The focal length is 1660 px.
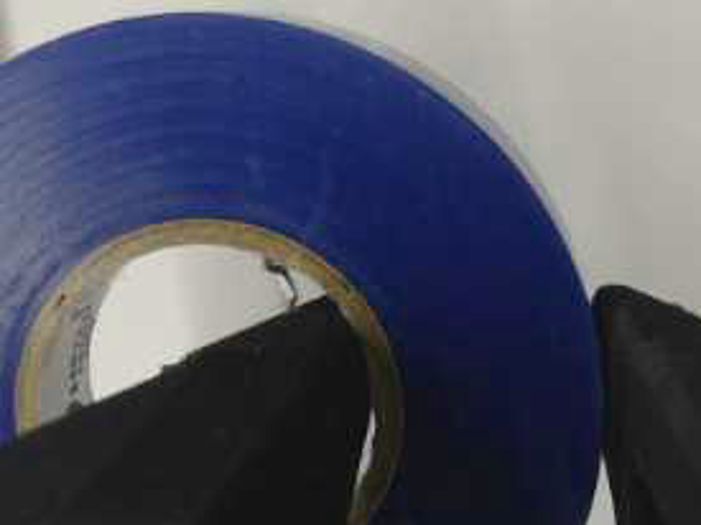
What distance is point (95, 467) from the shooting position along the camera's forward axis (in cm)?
10.3

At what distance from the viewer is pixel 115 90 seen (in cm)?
14.5

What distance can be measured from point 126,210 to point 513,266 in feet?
0.112

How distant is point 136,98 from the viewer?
0.145m

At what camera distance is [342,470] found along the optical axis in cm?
14.6

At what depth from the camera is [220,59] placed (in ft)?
0.472

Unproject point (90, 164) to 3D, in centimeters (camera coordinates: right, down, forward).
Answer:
(-2.2, -0.8, 14.6)

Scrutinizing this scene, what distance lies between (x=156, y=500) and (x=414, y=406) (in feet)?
0.167

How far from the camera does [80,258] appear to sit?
14.7 centimetres

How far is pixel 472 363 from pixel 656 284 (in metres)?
0.090

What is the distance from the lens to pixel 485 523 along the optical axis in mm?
147

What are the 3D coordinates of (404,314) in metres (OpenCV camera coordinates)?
(0.005, 0.005, 0.144)

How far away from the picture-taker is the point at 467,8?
23.6 cm

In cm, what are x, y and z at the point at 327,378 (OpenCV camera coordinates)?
(-0.2, 0.9, 13.5)

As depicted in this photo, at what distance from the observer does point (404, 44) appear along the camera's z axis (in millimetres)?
234

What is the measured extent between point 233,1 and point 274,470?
13.0 cm
